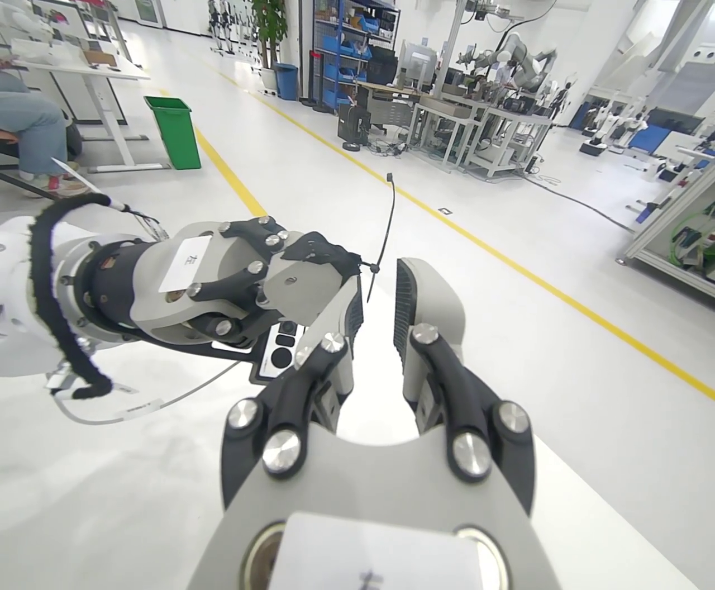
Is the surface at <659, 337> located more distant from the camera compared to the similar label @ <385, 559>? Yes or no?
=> Yes.
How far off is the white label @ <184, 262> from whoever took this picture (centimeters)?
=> 14.7 centimeters.
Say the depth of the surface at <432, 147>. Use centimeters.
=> 403.4 centimeters.
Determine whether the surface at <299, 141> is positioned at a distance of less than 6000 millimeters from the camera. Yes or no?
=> Yes.
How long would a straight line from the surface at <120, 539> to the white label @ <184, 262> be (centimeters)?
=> 31.6 centimeters.
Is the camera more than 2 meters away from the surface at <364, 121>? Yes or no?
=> Yes.
